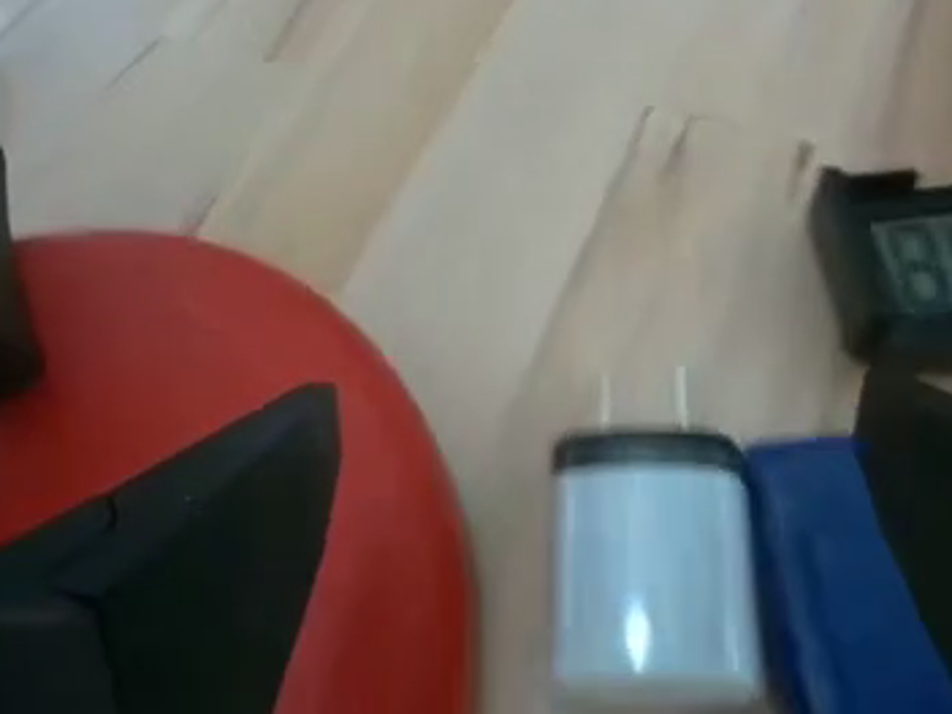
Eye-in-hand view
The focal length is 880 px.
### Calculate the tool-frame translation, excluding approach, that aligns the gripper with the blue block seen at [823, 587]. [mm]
right by 33 mm, then down by 33 mm

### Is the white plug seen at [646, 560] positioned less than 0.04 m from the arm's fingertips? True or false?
true

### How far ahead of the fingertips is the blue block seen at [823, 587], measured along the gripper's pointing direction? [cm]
~0.7 cm

